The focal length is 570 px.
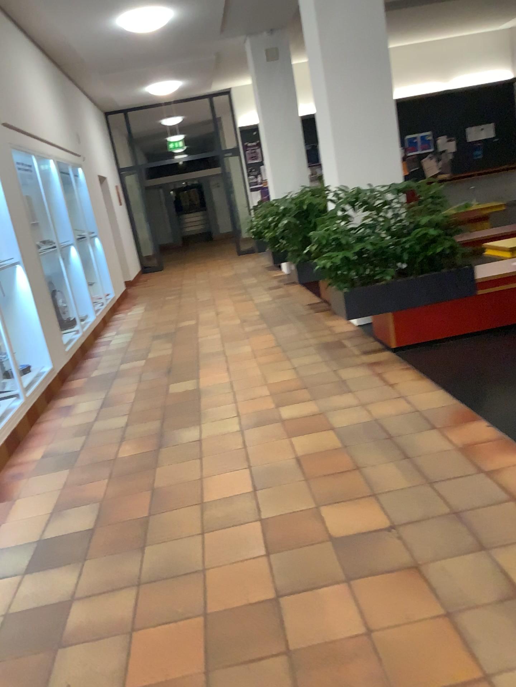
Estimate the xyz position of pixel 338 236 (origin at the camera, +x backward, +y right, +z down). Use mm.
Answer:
(-4254, 608, -742)

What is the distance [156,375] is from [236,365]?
0.71 meters

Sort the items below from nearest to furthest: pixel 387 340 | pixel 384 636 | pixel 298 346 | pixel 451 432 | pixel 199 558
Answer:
pixel 384 636
pixel 199 558
pixel 451 432
pixel 387 340
pixel 298 346

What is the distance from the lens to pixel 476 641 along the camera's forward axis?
165cm

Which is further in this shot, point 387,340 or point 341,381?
point 387,340

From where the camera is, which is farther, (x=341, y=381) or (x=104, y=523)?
(x=341, y=381)

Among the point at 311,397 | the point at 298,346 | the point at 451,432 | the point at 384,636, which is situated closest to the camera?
the point at 384,636

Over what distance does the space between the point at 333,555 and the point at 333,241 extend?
268 centimetres

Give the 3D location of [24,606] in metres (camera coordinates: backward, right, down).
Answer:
(-2.18, -0.88, 1.03)

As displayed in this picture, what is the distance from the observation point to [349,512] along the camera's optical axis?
2381 millimetres

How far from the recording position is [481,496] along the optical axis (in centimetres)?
232

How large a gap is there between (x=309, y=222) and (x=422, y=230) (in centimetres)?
96

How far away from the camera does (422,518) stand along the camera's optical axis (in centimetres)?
225

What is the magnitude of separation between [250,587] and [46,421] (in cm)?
264

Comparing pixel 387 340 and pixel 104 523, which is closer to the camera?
pixel 104 523

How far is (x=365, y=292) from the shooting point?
13.8 ft

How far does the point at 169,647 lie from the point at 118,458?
1612 mm

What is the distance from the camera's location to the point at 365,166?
4.63 m

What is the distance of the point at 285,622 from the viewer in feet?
6.06

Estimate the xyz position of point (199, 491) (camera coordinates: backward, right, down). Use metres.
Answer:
(-2.80, -0.28, 0.76)

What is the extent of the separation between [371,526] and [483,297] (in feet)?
8.33

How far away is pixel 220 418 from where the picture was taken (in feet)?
12.1

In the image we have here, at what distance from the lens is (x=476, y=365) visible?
3.77m
